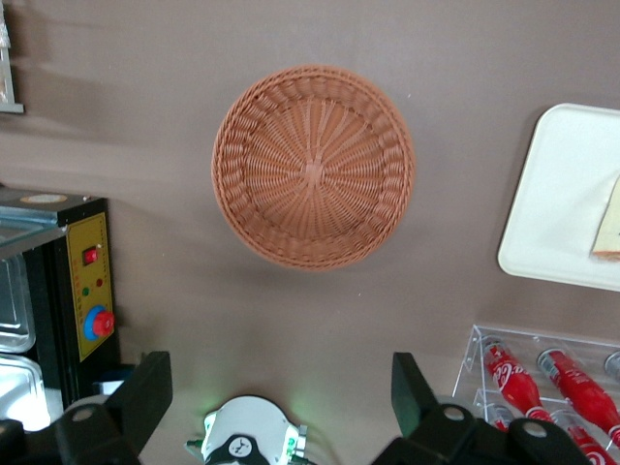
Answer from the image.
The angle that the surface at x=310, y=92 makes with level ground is 51°.
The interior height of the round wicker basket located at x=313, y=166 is 4.5 cm.
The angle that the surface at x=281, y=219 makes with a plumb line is 88°.
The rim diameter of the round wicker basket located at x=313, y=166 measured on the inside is 27.6 cm.
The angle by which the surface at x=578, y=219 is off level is 0°.
